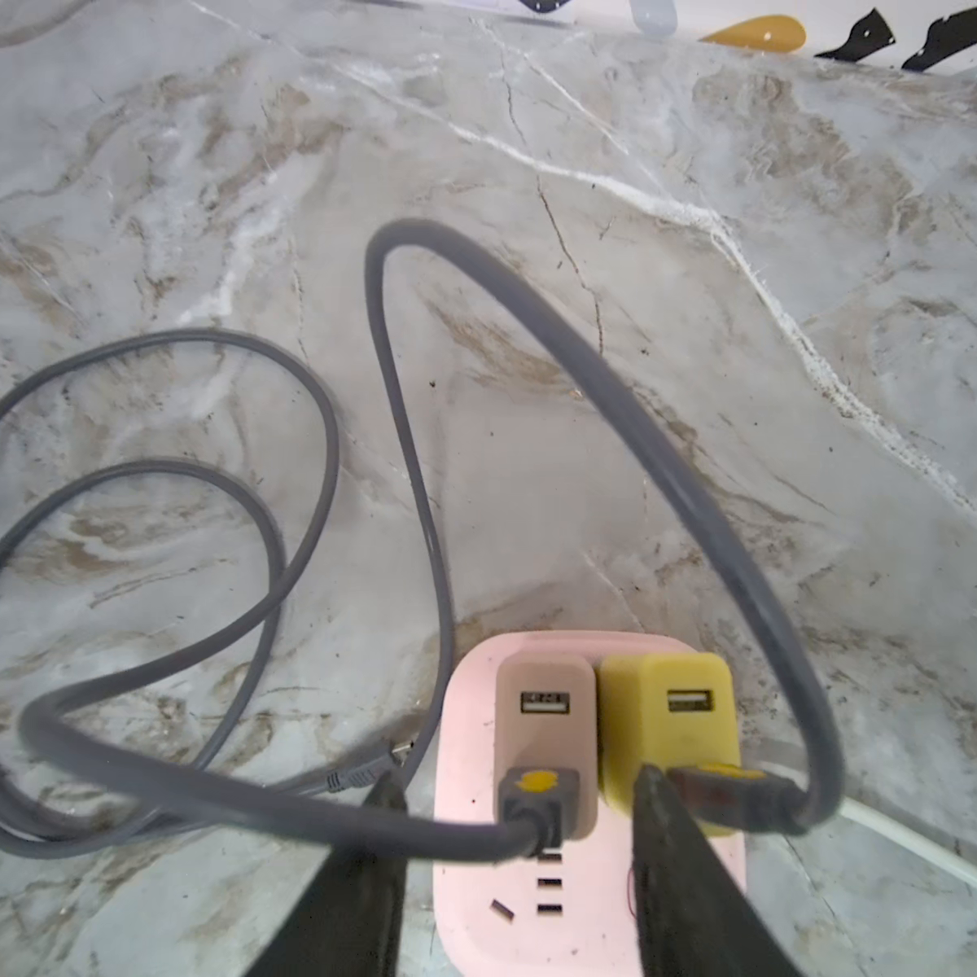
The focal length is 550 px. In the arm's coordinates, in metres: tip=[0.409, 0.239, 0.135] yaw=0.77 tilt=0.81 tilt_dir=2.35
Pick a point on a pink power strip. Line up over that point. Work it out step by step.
Pink power strip: at (514, 922)
Going straight down, the gripper lands at: (525, 781)
Error right in the picture ≈ -0.004 m
Error up in the picture ≈ -0.044 m
Picture right, in the arm's axes = (cos(yaw), sin(yaw)) = (cos(0.77), sin(0.77)) = (0.718, 0.696)
Picture up, in the arm's axes = (-sin(yaw), cos(yaw)) = (-0.696, 0.718)
Move = error right × picture right + error up × picture up = -0.004 × (0.718, 0.696) + (-0.044) × (-0.696, 0.718) = (0.028, -0.034) m
New position = tip + move = (0.409, 0.239) + (0.028, -0.034) = (0.437, 0.205) m
Distance to move = √(0.028² + (-0.034)²) = 0.044 m
Lined up to begin with (within 0.02 m)? 0.044 ≥ 0.02, so no
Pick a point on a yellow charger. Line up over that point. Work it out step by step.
Yellow charger: at (668, 719)
Going straight down, the gripper lands at: (525, 781)
Error right in the picture ≈ 0.035 m
Error up in the picture ≈ 0.010 m
Picture right, in the arm's axes = (cos(yaw), sin(yaw)) = (cos(0.77), sin(0.77)) = (0.718, 0.696)
Picture up, in the arm's axes = (-sin(yaw), cos(yaw)) = (-0.696, 0.718)
Move = error right × picture right + error up × picture up = 0.035 × (0.718, 0.696) + 0.010 × (-0.696, 0.718) = (0.018, 0.032) m
New position = tip + move = (0.409, 0.239) + (0.018, 0.032) = (0.427, 0.271) m
Distance to move = √(0.018² + 0.032²) = 0.037 m
Lined up to begin with (within 0.02 m)? 0.037 ≥ 0.02, so no
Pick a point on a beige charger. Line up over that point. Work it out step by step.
Beige charger: at (546, 707)
Going straight down, the gripper lands at: (525, 781)
Error right in the picture ≈ 0.005 m
Error up in the picture ≈ 0.013 m
Picture right, in the arm's axes = (cos(yaw), sin(yaw)) = (cos(0.77), sin(0.77)) = (0.718, 0.696)
Picture up, in the arm's axes = (-sin(yaw), cos(yaw)) = (-0.696, 0.718)
Move = error right × picture right + error up × picture up = 0.005 × (0.718, 0.696) + 0.013 × (-0.696, 0.718) = (-0.005, 0.013) m
New position = tip + move = (0.409, 0.239) + (-0.005, 0.013) = (0.404, 0.252) m
Distance to move = √((-0.005)² + 0.013²) = 0.014 m
Lined up to begin with (within 0.02 m)? 0.014 < 0.02, so yes
